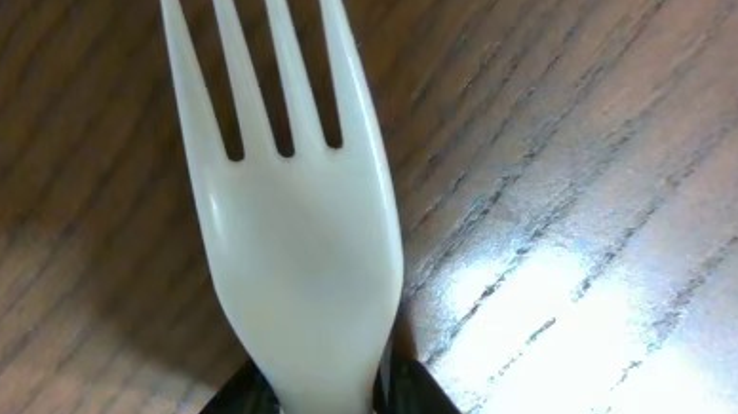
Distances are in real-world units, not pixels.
d(pixel (x=290, y=367), pixel (x=525, y=57)):
2.1 in
pixel (x=111, y=209) depth (from camera):
3.3 in
distance pixel (x=172, y=299) to pixel (x=402, y=223):
1.4 in
